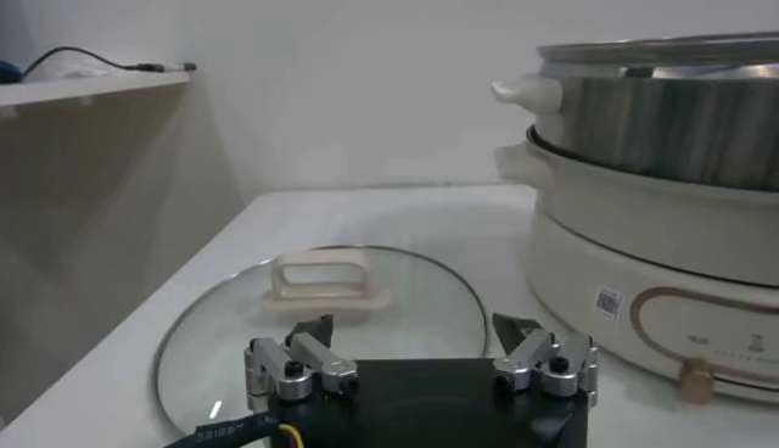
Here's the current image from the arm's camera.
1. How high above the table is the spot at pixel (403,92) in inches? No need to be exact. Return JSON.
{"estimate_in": 6}
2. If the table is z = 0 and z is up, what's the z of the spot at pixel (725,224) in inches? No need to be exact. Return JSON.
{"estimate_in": 5}
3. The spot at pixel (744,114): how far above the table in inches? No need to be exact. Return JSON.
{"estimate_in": 7}
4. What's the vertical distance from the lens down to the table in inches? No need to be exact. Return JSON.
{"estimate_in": 9}
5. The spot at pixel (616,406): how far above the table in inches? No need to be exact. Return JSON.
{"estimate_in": 0}
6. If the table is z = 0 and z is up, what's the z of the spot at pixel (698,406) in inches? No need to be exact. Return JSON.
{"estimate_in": 0}
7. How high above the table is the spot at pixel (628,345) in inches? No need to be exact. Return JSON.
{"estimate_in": 1}
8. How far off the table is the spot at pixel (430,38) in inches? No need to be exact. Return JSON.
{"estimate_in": 9}
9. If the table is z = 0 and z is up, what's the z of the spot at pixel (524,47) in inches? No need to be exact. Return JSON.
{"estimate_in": 8}
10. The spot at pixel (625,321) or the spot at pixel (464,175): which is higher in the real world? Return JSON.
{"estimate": "spot at pixel (625,321)"}
